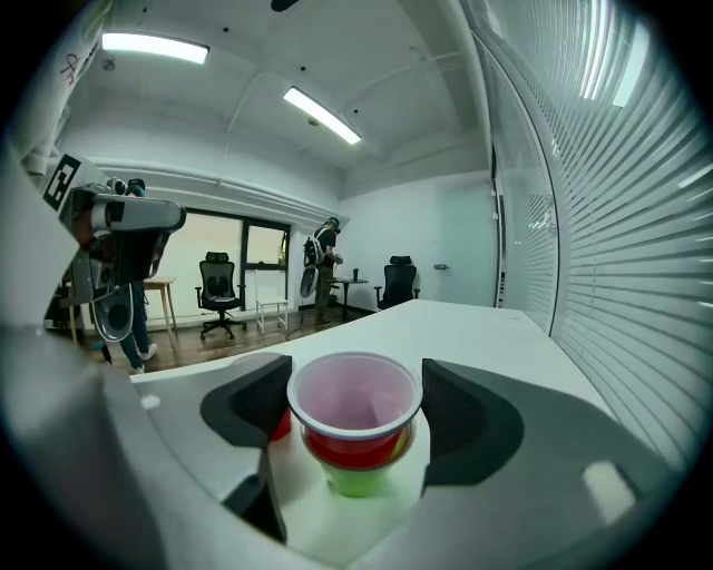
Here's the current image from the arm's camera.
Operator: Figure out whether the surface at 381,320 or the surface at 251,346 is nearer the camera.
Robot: That's the surface at 381,320.
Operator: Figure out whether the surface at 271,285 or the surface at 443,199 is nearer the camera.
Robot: That's the surface at 443,199.
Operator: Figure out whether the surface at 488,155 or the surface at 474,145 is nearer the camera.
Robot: That's the surface at 488,155.
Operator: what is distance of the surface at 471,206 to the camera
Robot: Looks like 2.11 m.
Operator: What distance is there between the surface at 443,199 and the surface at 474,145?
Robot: Looks like 1.13 m.
